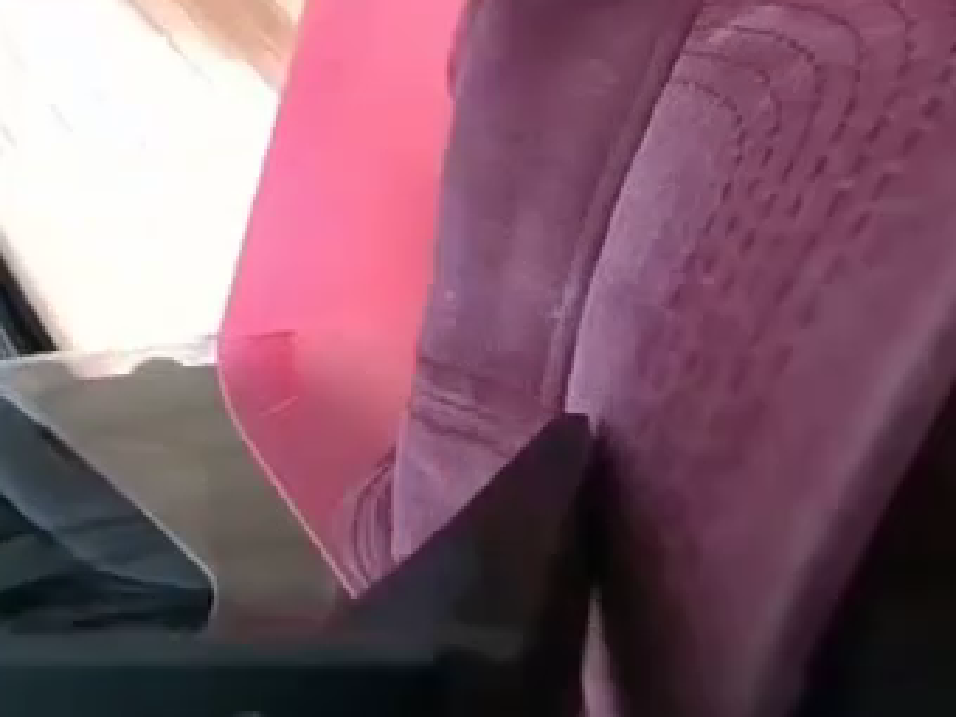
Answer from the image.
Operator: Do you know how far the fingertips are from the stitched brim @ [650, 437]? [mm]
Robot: about 20 millimeters
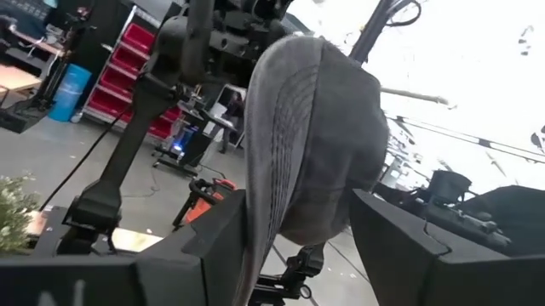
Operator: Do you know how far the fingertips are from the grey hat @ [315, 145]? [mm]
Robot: about 24 millimeters
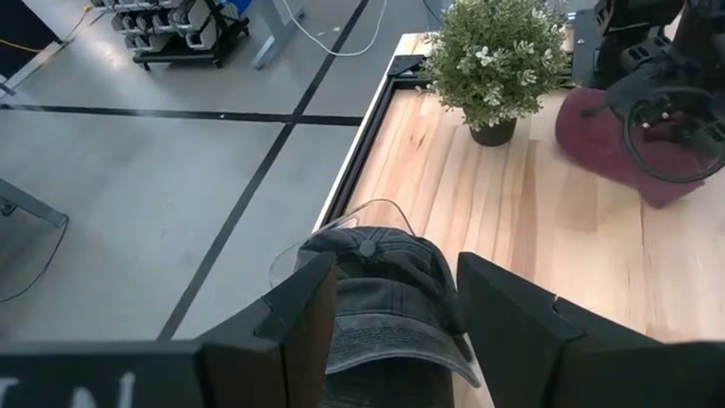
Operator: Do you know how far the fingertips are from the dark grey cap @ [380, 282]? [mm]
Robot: about 226 millimeters
